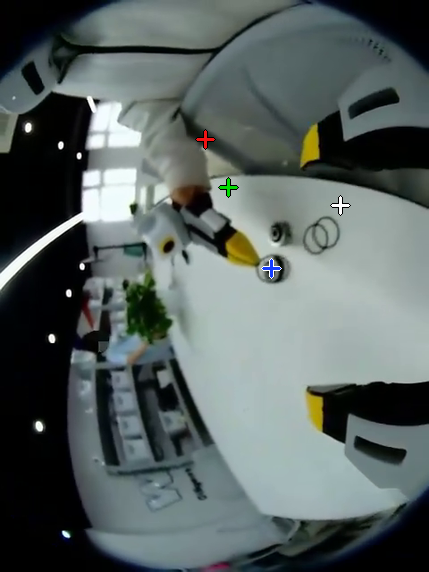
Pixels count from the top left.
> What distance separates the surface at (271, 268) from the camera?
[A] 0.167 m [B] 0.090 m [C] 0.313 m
C
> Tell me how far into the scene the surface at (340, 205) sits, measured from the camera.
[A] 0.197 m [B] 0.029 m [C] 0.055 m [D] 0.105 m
A
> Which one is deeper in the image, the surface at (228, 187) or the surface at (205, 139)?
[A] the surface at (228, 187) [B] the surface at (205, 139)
A
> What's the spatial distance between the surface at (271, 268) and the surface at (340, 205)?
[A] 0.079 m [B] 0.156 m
B
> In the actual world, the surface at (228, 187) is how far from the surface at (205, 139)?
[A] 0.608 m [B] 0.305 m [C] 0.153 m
C
